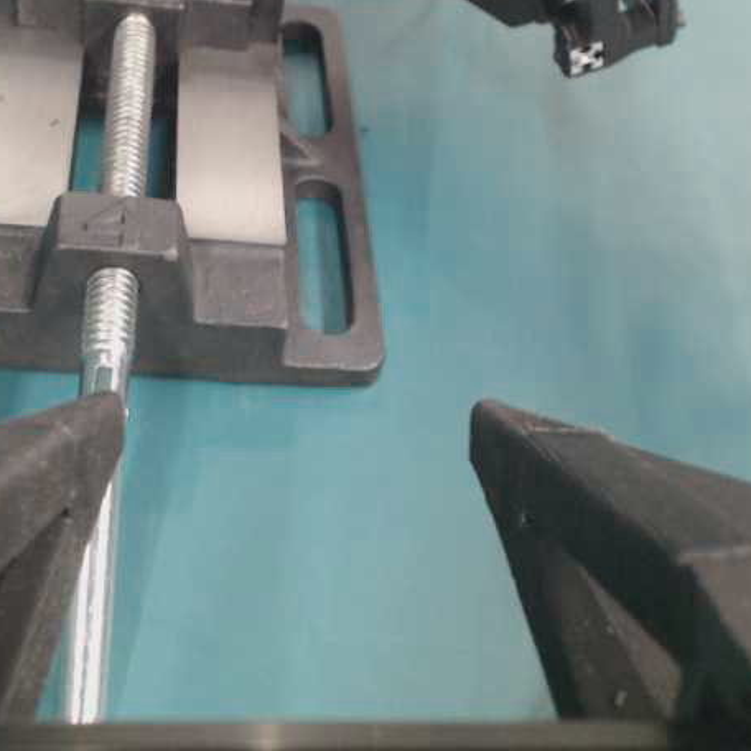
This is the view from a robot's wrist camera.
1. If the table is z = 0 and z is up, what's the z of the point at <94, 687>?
Approximately 0.030 m.
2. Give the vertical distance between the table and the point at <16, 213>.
Approximately 0.030 m.
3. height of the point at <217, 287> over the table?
Approximately 0.029 m.
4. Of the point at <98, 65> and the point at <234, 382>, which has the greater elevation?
The point at <98, 65>.
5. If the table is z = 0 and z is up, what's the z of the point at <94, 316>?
Approximately 0.047 m.
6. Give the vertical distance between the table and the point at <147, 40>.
Approximately 0.042 m.
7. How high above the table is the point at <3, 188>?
Approximately 0.030 m.
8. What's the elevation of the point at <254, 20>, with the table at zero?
Approximately 0.039 m.
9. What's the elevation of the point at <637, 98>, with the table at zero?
Approximately 0.000 m.
